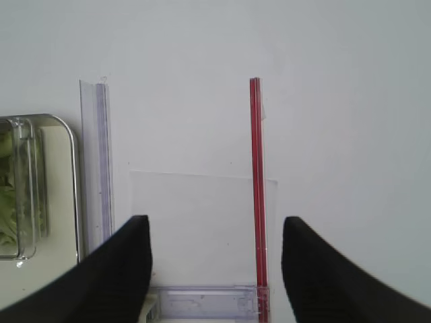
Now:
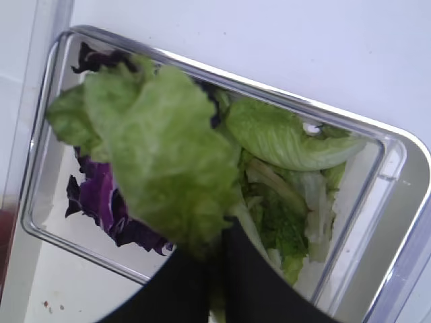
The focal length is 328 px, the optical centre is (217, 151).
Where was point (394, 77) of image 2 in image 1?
[49, 89]
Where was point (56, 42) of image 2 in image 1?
out of view
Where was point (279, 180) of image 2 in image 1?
out of view
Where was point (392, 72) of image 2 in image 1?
[46, 86]
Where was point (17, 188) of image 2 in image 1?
out of view
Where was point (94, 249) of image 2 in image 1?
out of view
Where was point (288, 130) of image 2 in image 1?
out of view
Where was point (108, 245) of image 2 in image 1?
out of view
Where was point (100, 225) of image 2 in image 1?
out of view
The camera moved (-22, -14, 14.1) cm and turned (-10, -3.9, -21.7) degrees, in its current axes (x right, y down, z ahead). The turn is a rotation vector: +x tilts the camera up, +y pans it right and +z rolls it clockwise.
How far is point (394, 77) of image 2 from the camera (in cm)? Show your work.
Match in image 1: (49, 89)
Lens distortion: small
Corrected for the turn = (49, 89) rotated by (10, 3.9, 21.7) degrees = (112, -26)
Shift in x = 112 - 394 = -282 px
Pixels from centre = 112 - 217 = -105 px
Depth = (focal length · move right - pixels from centre · move ahead) / shift = (328 · (-22) - (-105) · 14.1) / (-282) = (-7216 - (-1480.5)) / (-282) = -5735.5 / (-282) = 20.3 cm
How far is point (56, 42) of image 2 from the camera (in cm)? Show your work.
Match in image 1: out of view, so can't triangulate
Depth ≈ 20.3 cm
